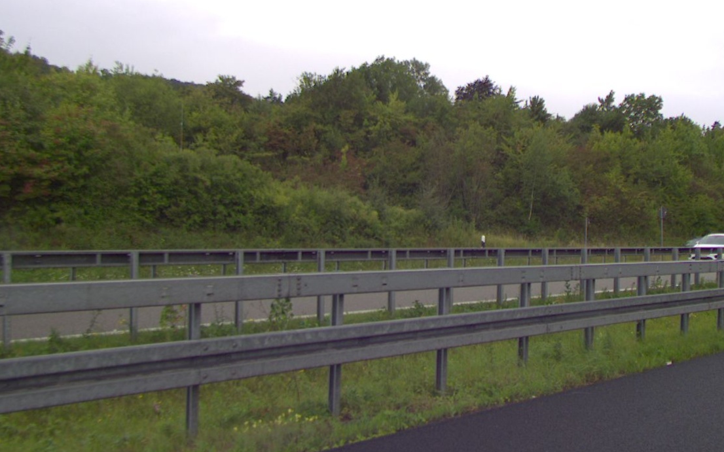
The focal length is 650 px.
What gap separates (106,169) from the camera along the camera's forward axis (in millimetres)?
23166

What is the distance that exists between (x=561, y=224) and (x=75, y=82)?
43891 millimetres

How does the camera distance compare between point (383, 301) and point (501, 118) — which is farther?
point (501, 118)

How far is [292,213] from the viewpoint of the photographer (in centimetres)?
2467

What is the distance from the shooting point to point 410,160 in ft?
185

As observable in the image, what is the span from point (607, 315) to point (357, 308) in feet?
16.8

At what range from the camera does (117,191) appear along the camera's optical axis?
2161cm

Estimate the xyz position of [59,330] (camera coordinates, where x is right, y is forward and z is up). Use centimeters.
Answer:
(-334, 741, -111)

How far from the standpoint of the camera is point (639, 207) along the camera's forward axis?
6117 centimetres

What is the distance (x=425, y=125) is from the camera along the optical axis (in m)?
60.6

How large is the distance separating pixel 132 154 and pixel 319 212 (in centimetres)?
742

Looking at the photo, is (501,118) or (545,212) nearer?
(545,212)

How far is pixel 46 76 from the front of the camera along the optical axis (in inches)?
908

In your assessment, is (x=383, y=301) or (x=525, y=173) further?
(x=525, y=173)

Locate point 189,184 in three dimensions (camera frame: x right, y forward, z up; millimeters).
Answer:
(-5885, 22731, 1350)

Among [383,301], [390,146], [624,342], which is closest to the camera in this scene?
[624,342]

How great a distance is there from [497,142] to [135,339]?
5865cm

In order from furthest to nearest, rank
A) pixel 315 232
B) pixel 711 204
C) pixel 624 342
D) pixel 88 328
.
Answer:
pixel 711 204 → pixel 315 232 → pixel 624 342 → pixel 88 328

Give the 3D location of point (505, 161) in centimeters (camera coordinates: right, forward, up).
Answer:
(1370, 6121, 593)

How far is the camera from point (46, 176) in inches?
774

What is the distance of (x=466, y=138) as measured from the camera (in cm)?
5384

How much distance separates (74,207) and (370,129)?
4203 cm

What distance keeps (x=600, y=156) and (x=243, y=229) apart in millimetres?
50880
